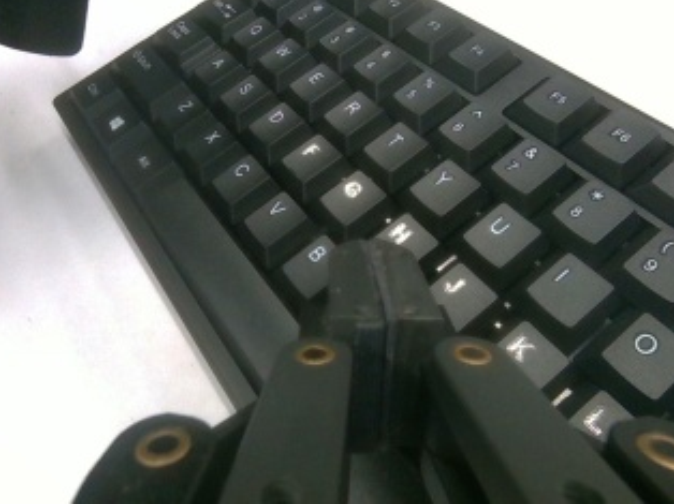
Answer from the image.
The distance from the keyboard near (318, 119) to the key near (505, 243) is 6.8 cm.
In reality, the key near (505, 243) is 1.6 cm wide.
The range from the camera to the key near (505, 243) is 10.8 cm.
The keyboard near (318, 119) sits 14.3 cm from the camera.
